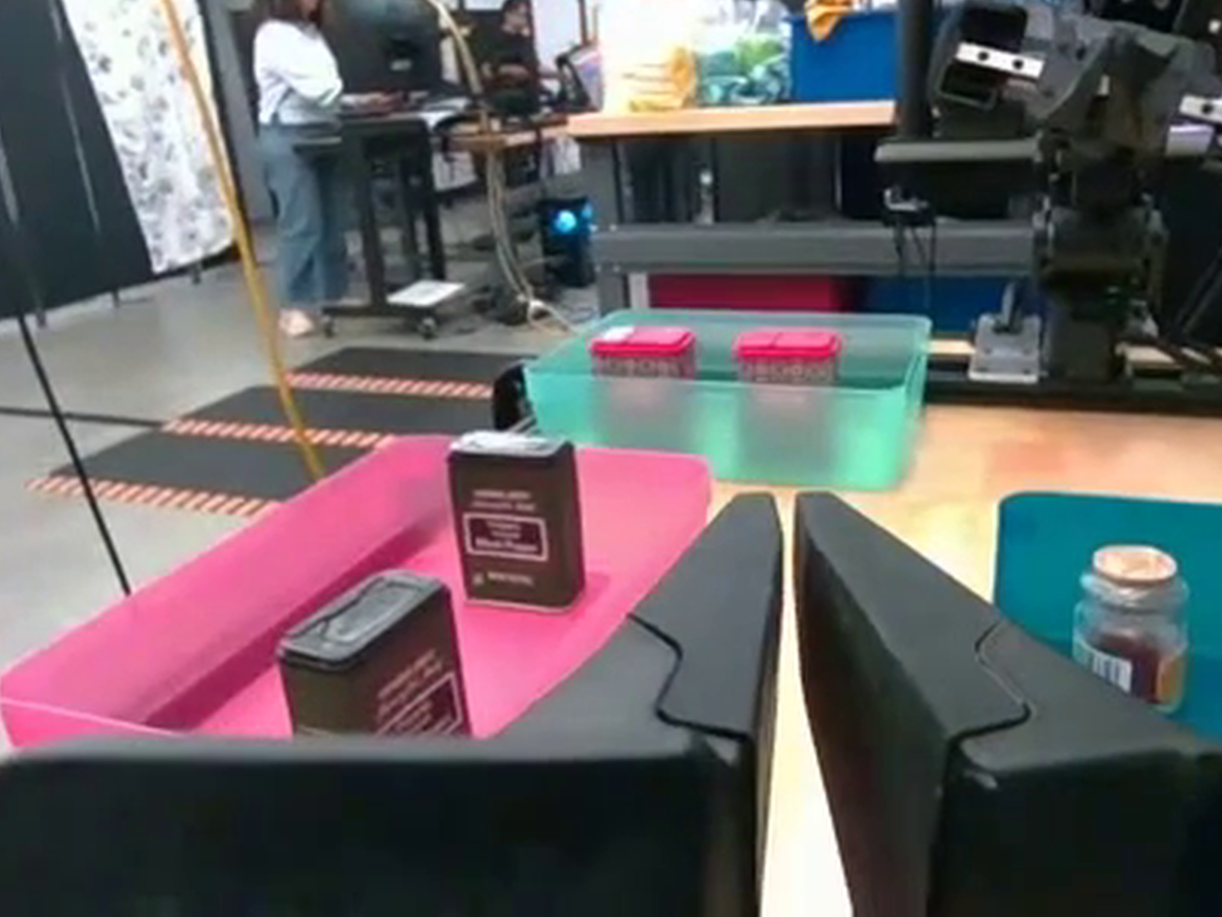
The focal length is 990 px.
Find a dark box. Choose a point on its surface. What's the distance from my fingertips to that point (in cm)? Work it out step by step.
Where the fingertips would meet: pixel (782, 551), depth ~ 11.0 cm
Dark box: pixel (367, 659), depth ~ 31.4 cm
Forward = object depth - fingertip depth = 31.4 - 11.0 = 20.4 cm
Right of the fingertips ~ -11.3 cm
Down from the fingertips ~ 7.1 cm
Straight-line distance = sqrt(forward**2 + right**2 + down**2) = sqrt(20.4**2 + (-11.3)**2 + 7.1**2) = 24.4 cm
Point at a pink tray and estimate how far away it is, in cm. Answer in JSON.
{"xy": [166, 668], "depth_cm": 39.6}
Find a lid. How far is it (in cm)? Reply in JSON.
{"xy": [1132, 565], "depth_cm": 37.9}
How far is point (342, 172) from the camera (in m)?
4.544
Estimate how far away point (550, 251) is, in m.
5.139
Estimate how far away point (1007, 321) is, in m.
0.856
